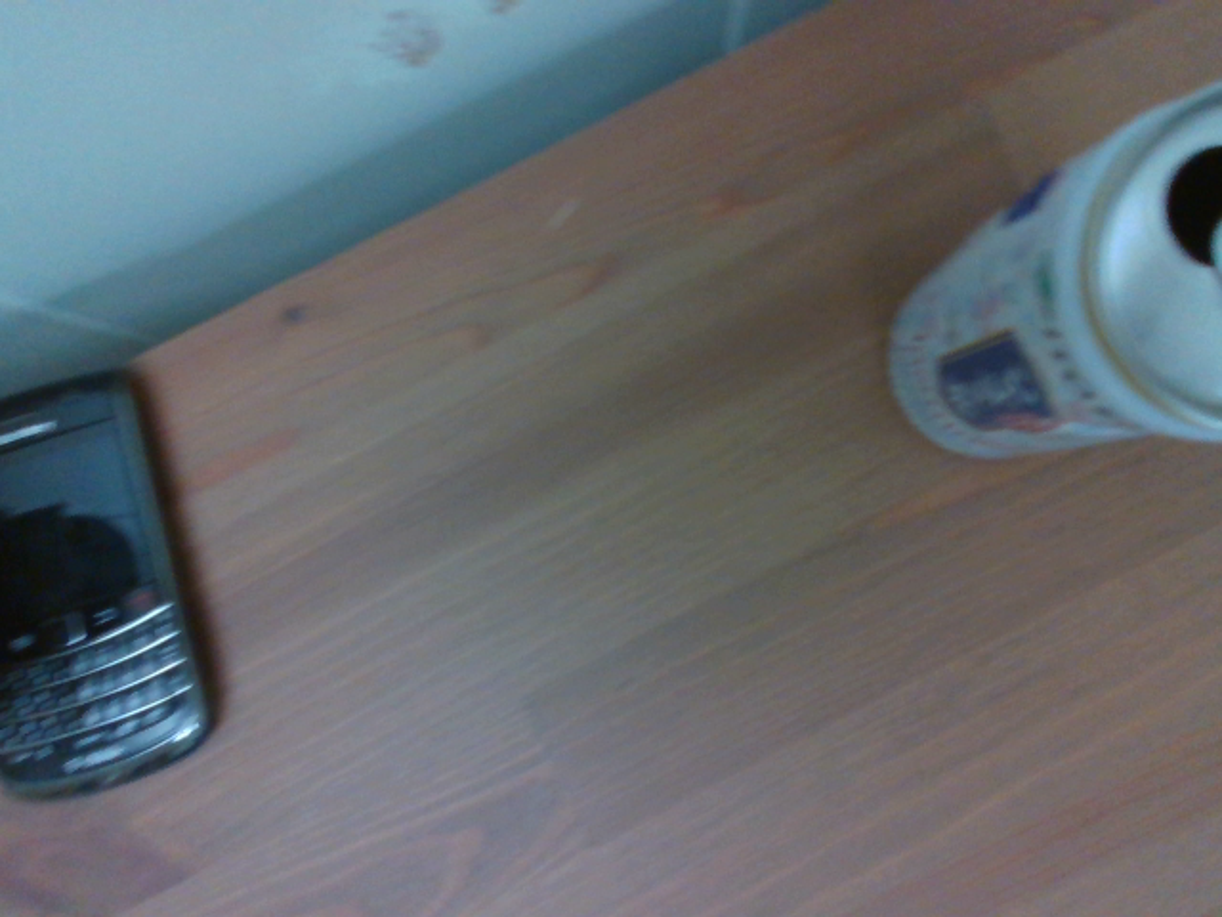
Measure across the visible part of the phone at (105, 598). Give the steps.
True size ≈ 12.3 cm
Edges: (105, 377), (105, 788)
Size in the image = 788 − 377 = 411 px
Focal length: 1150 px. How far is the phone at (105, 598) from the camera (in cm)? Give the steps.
Distance from the camera = focal length × true size / size in the image = 1150 × 12.3 / 411 = 34.4 cm
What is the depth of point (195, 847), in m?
0.351
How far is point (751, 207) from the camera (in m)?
0.355
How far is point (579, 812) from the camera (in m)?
0.345
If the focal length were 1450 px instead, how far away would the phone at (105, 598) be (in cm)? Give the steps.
Distance from the camera = focal length × true size / size in the image = 1450 × 12.3 / 411 = 43.4 cm
